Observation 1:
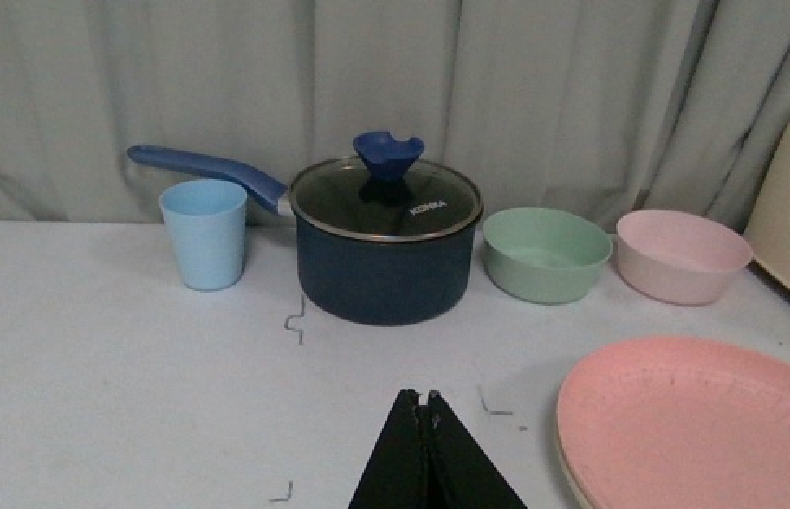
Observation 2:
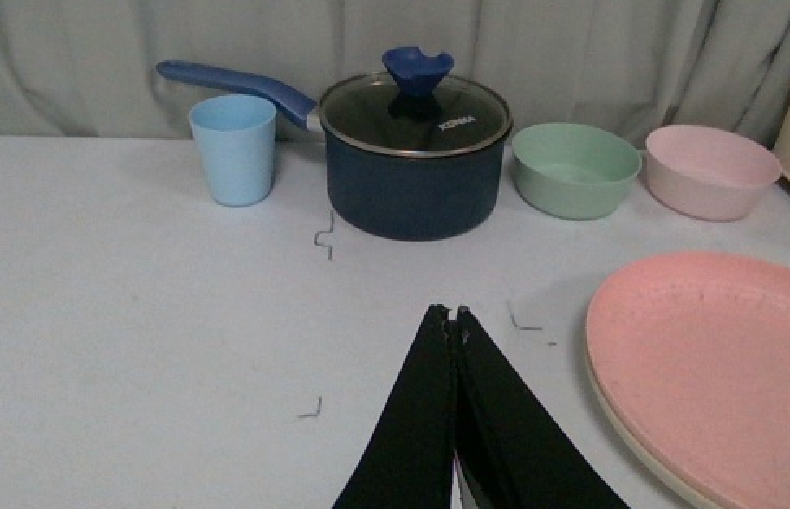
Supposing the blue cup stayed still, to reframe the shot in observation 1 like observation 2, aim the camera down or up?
down
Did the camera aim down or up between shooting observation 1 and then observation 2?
down
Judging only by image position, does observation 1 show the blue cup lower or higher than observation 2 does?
lower
